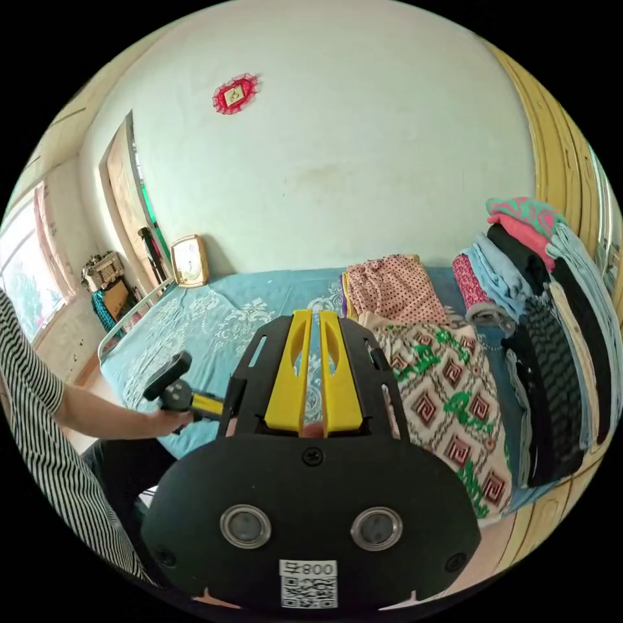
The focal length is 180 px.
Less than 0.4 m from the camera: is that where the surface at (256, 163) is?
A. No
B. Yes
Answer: A.
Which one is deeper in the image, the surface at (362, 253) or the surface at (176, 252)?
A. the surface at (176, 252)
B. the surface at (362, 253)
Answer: A.
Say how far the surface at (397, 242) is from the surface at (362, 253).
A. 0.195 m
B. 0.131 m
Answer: A.
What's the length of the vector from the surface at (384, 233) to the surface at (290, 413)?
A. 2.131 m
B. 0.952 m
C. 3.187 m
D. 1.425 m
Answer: B.
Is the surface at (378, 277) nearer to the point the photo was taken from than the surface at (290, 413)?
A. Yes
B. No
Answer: B.
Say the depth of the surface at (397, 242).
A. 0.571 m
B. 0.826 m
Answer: B.
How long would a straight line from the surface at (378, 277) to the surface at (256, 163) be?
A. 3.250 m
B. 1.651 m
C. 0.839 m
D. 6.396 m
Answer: C.
